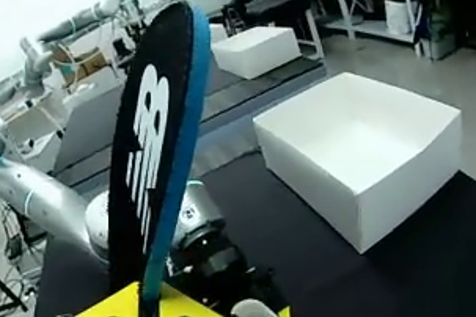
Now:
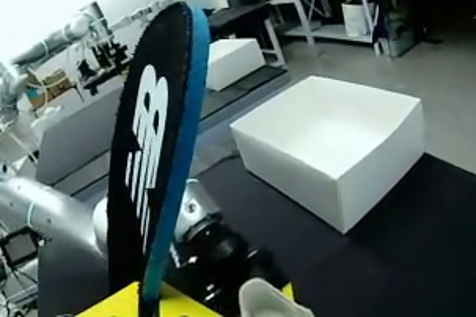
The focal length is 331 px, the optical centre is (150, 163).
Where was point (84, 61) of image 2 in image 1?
[120, 40]
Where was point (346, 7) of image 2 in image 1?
[389, 3]
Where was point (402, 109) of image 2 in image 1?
[440, 119]
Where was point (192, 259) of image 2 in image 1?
[187, 268]
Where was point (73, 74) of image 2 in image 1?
[108, 52]
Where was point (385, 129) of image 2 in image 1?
[420, 141]
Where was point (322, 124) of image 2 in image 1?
[353, 126]
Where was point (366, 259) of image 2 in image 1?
[381, 286]
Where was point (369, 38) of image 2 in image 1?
[411, 38]
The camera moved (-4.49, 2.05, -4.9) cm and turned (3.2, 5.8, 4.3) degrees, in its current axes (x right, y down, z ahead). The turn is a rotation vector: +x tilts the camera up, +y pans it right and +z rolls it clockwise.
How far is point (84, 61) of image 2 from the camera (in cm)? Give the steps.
In image 1: (120, 40)
Lens distortion: too large to triangulate
Depth by eye: about 394.2 cm
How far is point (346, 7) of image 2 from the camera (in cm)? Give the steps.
In image 1: (389, 3)
Lens distortion: too large to triangulate
Depth by eye: about 273.5 cm
